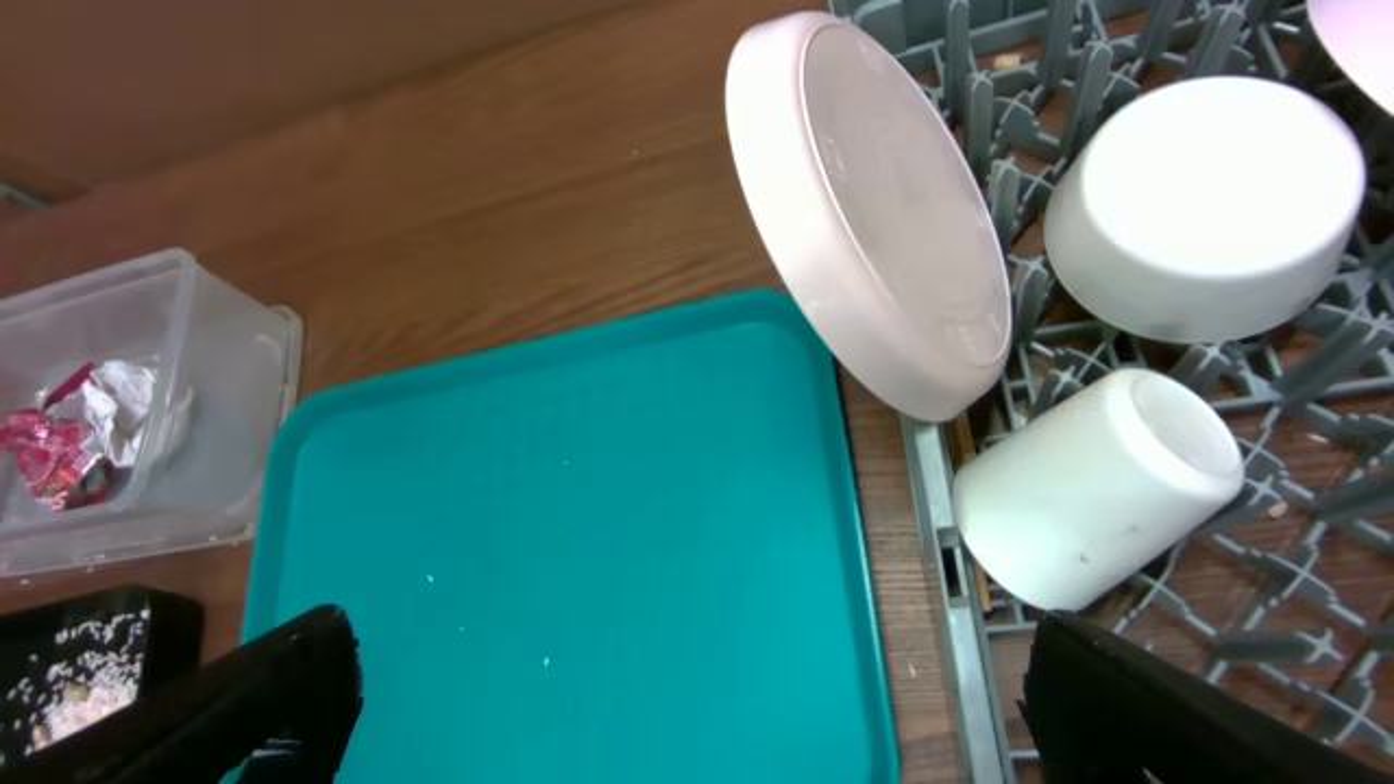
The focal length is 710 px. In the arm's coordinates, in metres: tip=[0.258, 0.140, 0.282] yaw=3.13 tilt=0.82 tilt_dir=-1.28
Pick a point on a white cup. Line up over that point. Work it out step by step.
White cup: at (1081, 497)
Spot straight below the gripper: (868, 644)
Error right in the picture ~ 0.086 m
Error up in the picture ~ 0.051 m
Picture right, in the arm's axes = (cos(yaw), sin(yaw)) = (cos(3.13), sin(3.13)) = (-1.000, 0.012)
Picture up, in the arm's axes = (-sin(yaw), cos(yaw)) = (-0.012, -1.000)
Move = error right * picture right + error up * picture up = 0.086 * (-1.000, 0.012) + 0.051 * (-0.012, -1.000) = (-0.087, -0.050) m
New position = tip + move = (0.258, 0.140) + (-0.087, -0.050) = (0.171, 0.090) m
Length of the move = sqrt((-0.087)**2 + (-0.050)**2) = 0.100 m
Lined up already (within 0.02 m)? 0.100 >= 0.02, so no
